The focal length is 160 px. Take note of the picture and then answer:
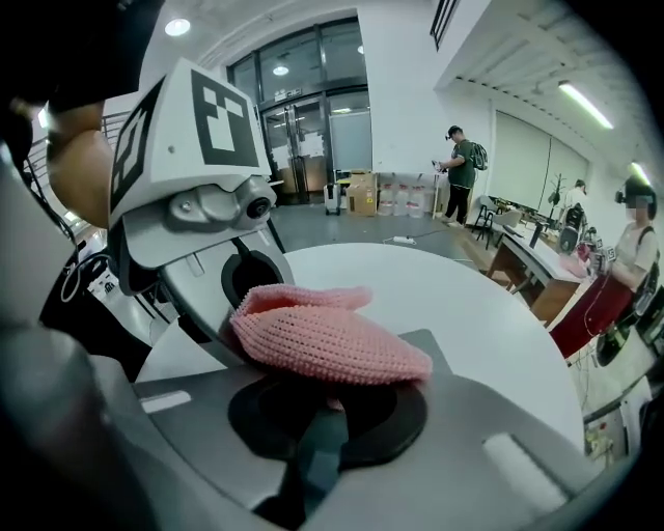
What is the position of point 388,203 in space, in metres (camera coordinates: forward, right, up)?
(2.683, 1.103, 1.223)

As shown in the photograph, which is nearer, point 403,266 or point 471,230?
point 403,266

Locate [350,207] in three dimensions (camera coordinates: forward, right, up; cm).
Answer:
(282.8, 39.8, 116.5)

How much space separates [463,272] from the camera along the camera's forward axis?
0.20m

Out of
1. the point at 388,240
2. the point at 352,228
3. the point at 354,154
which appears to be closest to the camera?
the point at 388,240

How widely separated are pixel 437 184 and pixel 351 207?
64.39 inches

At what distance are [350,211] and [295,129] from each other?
250.1 cm

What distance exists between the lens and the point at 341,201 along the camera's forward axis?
3.07m

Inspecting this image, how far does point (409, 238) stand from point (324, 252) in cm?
203.0

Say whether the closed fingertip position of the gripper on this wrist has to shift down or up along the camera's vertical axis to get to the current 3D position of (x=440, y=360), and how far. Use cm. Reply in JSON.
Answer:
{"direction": "down", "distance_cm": 2.1}

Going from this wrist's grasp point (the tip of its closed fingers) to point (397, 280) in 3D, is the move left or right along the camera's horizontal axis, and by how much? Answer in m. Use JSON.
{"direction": "right", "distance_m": 0.105}

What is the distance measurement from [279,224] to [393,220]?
6.803 ft

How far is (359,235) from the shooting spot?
2135 mm

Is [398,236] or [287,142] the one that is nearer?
[398,236]

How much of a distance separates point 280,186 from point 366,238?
308.9cm

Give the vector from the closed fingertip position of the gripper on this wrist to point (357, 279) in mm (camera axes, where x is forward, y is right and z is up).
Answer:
(120, 48, 39)

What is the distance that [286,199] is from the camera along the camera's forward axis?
13.066ft

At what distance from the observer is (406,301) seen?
0.595 ft

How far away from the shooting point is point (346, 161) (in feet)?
10.03

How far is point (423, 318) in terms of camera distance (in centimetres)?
15.4

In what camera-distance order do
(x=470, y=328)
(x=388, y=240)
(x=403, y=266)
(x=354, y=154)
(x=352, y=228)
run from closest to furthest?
(x=470, y=328) < (x=403, y=266) < (x=388, y=240) < (x=352, y=228) < (x=354, y=154)

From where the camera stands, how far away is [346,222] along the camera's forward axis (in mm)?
2597

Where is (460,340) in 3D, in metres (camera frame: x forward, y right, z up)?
(0.123, 0.132, -0.072)

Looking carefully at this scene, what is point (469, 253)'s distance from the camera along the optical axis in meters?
1.59

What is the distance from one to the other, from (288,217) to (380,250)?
10.494ft

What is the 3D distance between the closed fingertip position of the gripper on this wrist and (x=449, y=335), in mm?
133
